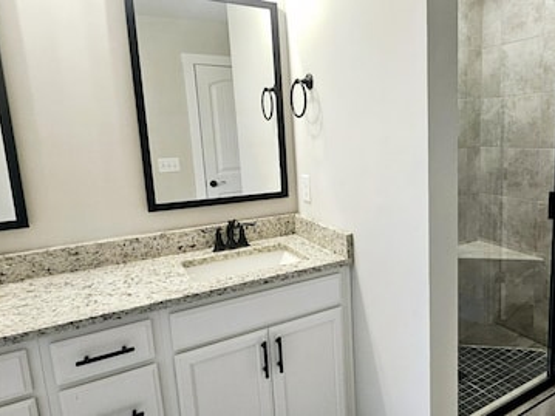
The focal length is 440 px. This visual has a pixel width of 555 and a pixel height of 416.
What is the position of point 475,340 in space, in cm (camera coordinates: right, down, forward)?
(112, 75, 230)

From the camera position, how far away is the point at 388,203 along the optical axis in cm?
139

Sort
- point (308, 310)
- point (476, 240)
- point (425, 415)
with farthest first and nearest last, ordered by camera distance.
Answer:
point (476, 240) → point (308, 310) → point (425, 415)

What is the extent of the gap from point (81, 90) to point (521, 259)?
2.28 metres

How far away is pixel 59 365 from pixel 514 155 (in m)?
2.28

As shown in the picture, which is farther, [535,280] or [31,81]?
[535,280]

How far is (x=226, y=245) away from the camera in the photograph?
1.96 metres

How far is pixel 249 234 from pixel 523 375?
4.84ft

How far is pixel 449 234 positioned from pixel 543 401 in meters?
1.09

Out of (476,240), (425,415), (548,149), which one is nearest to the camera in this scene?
(425,415)

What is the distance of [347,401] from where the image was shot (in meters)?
1.76

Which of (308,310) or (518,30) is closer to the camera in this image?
(308,310)

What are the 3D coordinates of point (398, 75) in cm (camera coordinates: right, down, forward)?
(36, -40, 126)

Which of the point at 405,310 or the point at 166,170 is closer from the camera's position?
the point at 405,310

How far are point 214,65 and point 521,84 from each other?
1628mm

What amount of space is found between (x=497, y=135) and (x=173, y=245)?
73.5 inches

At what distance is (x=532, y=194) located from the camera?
2.16 meters

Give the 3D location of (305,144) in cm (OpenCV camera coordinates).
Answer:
(13, -28, 196)

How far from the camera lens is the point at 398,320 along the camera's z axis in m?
1.45

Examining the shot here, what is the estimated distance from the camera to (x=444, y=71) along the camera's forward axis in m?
1.15

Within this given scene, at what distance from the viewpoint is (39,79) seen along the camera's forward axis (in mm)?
1698

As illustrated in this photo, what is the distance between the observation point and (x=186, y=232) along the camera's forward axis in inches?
76.3

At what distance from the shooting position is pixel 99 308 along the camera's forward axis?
140cm
